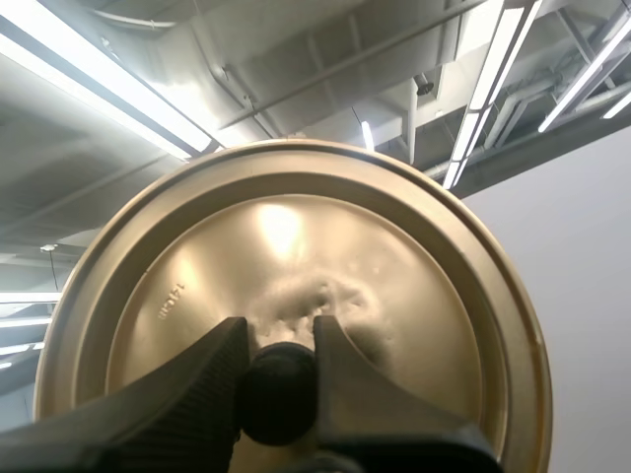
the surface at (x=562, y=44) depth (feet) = 10
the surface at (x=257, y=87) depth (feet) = 6
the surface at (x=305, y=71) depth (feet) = 6
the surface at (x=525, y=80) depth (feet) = 11
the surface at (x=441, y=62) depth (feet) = 7
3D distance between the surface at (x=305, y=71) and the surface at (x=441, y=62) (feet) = 3
